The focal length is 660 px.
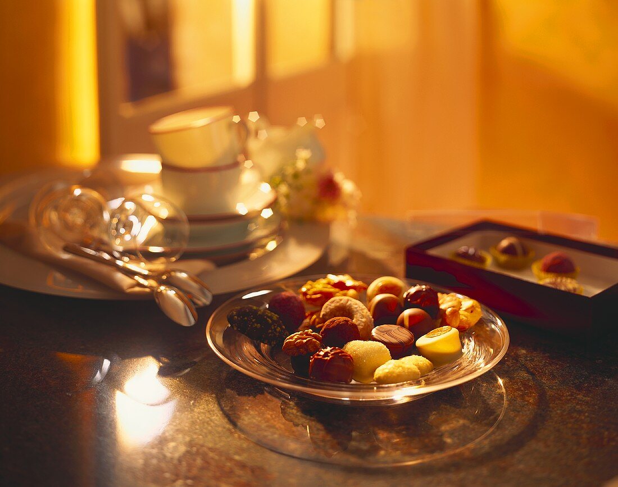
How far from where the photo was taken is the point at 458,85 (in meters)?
2.73

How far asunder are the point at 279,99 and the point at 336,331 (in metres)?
2.44

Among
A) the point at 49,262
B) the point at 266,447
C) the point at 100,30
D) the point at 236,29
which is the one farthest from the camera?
the point at 236,29

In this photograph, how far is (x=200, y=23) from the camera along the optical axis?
2.70 metres

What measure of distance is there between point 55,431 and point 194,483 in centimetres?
15

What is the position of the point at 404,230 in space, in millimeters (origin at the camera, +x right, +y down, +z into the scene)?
(182, -25, 1261)

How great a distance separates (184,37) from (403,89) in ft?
3.06

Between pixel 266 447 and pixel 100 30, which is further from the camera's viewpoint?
pixel 100 30

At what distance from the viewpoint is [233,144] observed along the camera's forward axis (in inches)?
40.0

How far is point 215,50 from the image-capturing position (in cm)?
278

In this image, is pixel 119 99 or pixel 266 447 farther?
pixel 119 99

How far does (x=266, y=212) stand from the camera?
3.56 feet

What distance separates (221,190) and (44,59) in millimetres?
1282

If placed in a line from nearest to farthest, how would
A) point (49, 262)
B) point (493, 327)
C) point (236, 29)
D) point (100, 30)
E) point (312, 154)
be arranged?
point (493, 327), point (49, 262), point (312, 154), point (100, 30), point (236, 29)

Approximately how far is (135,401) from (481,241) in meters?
0.60

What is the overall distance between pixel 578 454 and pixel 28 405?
50cm

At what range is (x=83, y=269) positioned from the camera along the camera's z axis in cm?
89

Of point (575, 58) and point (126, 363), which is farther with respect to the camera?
point (575, 58)

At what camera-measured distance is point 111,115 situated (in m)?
2.35

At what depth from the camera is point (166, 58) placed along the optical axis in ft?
8.39

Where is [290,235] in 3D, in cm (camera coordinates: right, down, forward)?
(-3, -1, 114)

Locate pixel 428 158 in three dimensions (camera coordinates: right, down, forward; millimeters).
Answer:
(515, -367, 2852)

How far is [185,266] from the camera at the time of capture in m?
0.93
